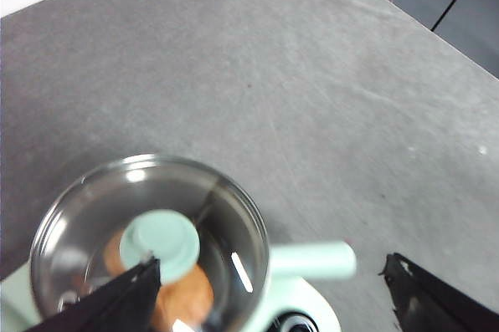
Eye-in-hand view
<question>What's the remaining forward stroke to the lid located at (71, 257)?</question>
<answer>Roughly 118mm.</answer>
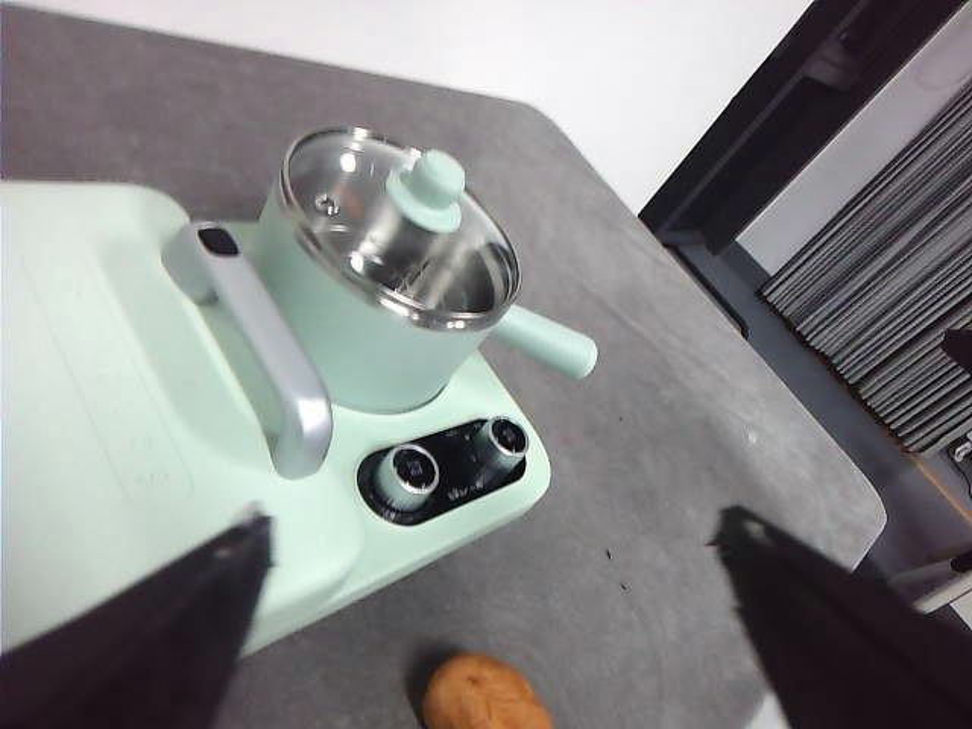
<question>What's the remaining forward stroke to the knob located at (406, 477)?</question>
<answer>Roughly 231mm.</answer>
